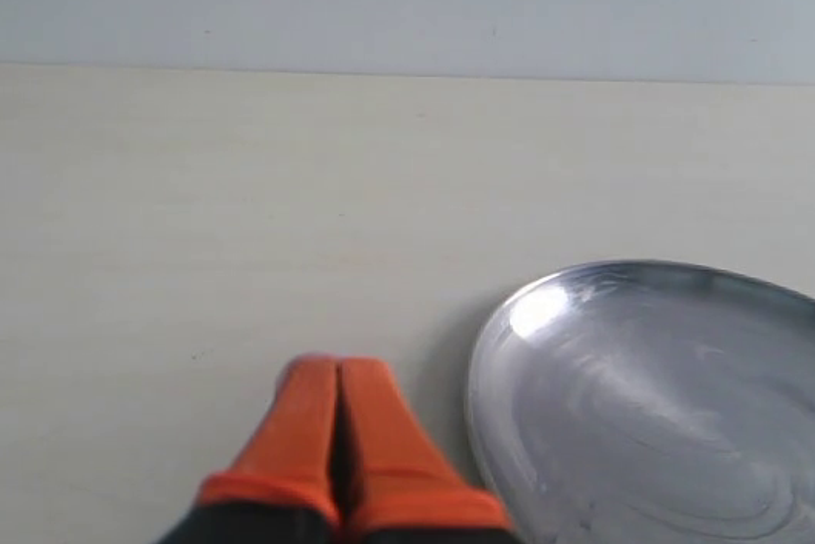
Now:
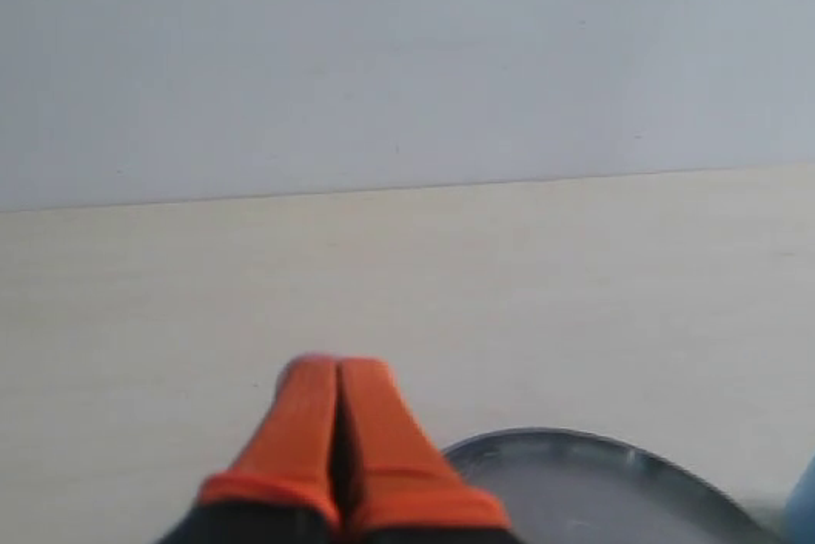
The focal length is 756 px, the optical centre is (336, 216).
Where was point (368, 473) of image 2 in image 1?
on the gripper
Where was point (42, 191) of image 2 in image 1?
[128, 45]
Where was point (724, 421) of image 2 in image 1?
out of view
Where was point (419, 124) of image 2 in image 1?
[520, 1]
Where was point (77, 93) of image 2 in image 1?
out of view
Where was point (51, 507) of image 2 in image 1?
[126, 287]
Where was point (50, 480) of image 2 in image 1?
[125, 266]
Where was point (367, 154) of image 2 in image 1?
[462, 33]
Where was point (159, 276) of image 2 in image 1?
[242, 123]
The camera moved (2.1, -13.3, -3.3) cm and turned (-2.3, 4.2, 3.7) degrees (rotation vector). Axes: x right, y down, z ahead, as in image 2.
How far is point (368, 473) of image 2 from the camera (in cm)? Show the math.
Same point in image 1: it moves with the camera, so can't triangulate
Depth: about 8.4 cm
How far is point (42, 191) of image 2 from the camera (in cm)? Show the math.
Same point in image 1: (128, 45)
Lens distortion: small
With the camera's turn undone = (128, 45) rotated by (2.3, -4.2, -3.7) degrees = (53, 24)
Shift in y = 24 - 191 = -167 px
Pixels from centre = 24 - 216 = -192 px
Depth = (focal length * move down - pixels from centre * move ahead) / shift = (756 * (-13.3) - (-192) * (-3.3)) / (-167) = (-10054.8 - 633.6) / (-167) = -10688.4 / (-167) = 64.0 cm
